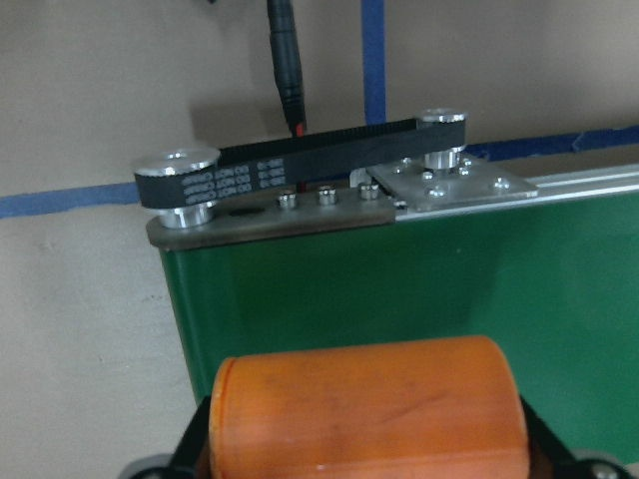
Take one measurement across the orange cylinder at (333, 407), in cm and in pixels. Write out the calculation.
True size: about 8.3 cm
Edge pixels: (212, 407), (520, 407)
Apparent size = 520 - 212 = 308 px
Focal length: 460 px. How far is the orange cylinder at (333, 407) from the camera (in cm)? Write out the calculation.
Depth = focal length * true size / apparent size = 460 * 8.3 / 308 = 12.4 cm
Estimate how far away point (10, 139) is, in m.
0.192
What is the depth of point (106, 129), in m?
0.196
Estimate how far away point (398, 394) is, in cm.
12.4
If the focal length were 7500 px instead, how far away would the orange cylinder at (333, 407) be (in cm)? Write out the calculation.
Depth = focal length * true size / apparent size = 7500 * 8.3 / 308 = 202.1 cm
